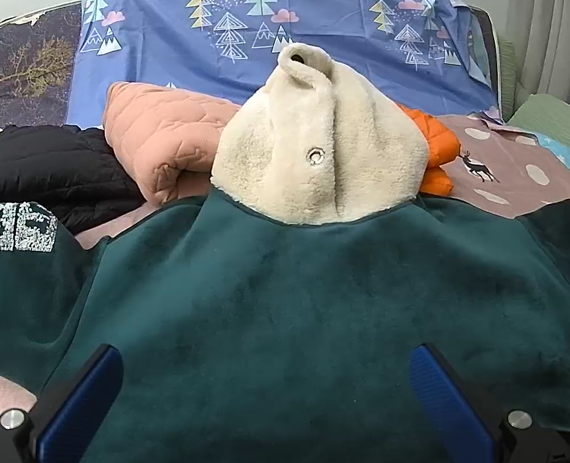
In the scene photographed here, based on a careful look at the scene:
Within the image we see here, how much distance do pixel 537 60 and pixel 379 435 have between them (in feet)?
5.300

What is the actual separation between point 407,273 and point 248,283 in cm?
14.2

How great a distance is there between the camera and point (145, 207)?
16.13 inches

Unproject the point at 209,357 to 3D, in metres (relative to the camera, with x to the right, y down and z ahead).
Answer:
(-0.057, 0.096, 0.251)

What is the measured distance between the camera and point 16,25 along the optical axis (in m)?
0.838

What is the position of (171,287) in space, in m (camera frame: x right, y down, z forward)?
(-0.100, 0.049, 0.295)

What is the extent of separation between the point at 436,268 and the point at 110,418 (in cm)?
30.2

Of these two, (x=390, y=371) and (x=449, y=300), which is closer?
(x=390, y=371)

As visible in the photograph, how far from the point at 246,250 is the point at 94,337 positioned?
15.6 centimetres

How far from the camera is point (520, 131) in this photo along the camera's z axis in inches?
31.90

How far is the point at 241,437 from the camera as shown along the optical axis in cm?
20.7

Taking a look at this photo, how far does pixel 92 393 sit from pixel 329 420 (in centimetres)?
18.4

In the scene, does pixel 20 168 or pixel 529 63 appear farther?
pixel 529 63

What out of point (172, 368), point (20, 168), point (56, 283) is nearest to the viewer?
point (172, 368)

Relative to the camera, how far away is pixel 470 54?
3.388 feet

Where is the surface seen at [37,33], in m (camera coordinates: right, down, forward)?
(-0.856, -0.721, 0.865)

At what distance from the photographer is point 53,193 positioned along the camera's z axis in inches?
13.29

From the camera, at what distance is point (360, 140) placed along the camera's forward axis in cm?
36.5

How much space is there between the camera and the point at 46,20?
0.860m

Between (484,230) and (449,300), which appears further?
(484,230)

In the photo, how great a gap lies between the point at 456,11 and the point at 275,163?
116.0 cm

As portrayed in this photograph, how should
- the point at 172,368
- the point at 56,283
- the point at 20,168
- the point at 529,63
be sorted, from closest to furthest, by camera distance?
the point at 172,368
the point at 56,283
the point at 20,168
the point at 529,63

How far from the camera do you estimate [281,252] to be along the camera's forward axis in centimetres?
31.6
